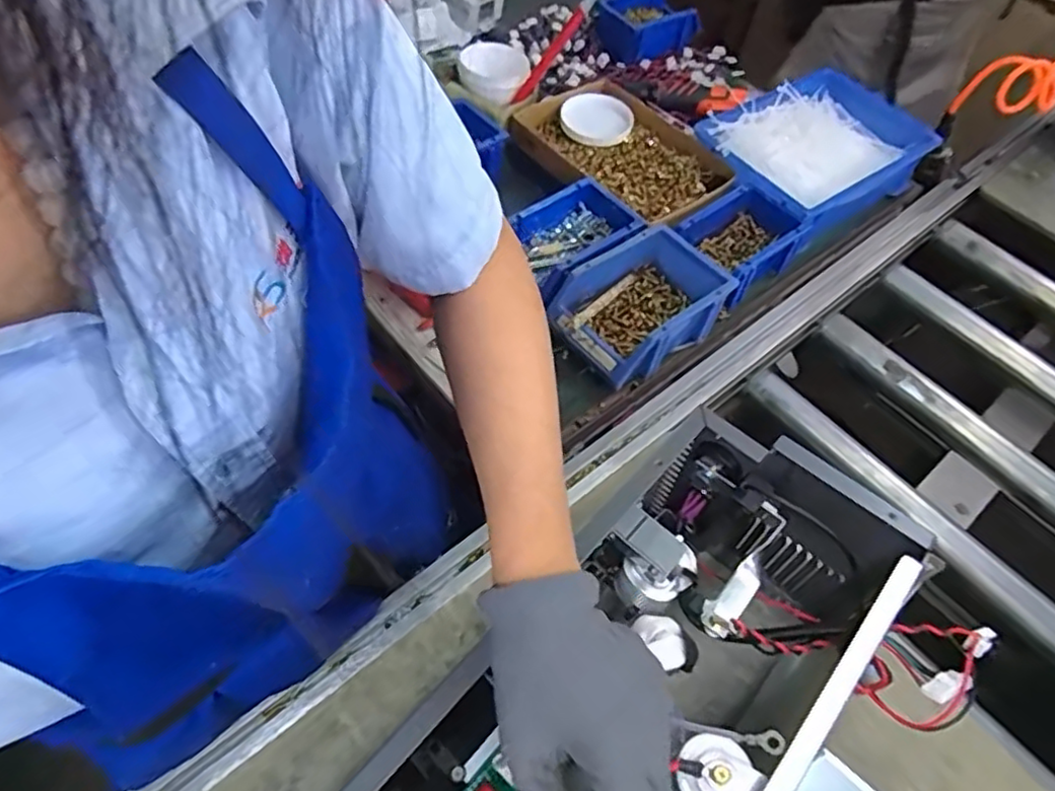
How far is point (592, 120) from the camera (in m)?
0.914
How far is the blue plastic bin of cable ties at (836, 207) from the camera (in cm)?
92.2
